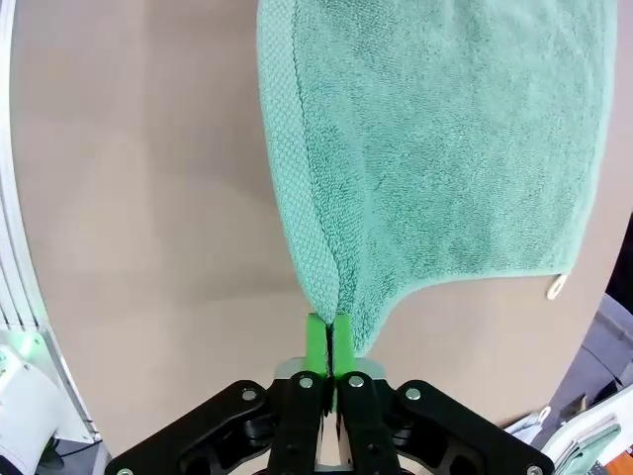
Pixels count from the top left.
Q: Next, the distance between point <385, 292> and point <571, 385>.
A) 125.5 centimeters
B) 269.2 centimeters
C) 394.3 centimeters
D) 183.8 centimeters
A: B
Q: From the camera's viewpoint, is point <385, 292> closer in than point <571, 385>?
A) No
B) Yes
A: B
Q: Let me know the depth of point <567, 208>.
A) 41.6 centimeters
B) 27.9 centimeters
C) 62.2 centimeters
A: B
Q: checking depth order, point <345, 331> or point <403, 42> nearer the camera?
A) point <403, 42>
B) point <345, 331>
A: B
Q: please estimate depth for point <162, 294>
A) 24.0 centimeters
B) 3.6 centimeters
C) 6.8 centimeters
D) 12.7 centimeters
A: A
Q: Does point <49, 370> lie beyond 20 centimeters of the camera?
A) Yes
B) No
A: A
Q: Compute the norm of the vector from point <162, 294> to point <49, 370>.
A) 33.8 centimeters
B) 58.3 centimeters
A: A
